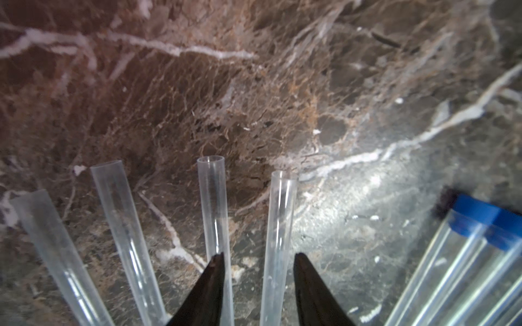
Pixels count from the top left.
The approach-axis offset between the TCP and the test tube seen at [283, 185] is 3cm.
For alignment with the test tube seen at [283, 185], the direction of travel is right.
